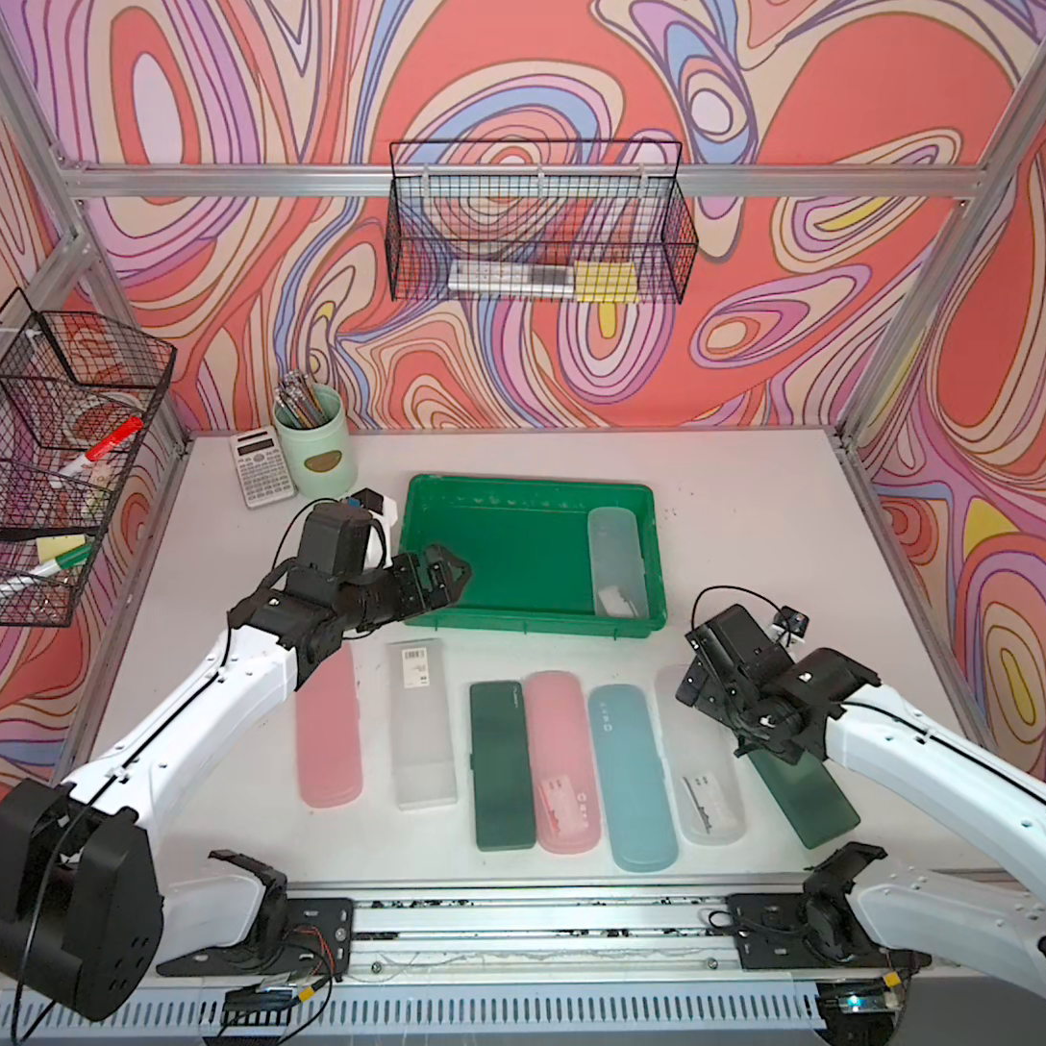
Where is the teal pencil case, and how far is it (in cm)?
(637, 813), 82.2 cm
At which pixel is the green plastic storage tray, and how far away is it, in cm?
(524, 541), 110.2 cm
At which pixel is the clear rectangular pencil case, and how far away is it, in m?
(420, 695), 0.912 m
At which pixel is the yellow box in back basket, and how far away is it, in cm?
(619, 279), 92.9 cm
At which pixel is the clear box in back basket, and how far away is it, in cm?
(471, 278), 83.3 cm
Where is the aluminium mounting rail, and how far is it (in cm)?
(640, 933), 77.3 cm
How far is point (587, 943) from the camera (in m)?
0.755
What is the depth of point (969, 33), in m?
0.805
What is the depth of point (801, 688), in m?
0.585
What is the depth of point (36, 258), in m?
0.887
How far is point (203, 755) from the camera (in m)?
0.484
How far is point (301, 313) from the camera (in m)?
1.089
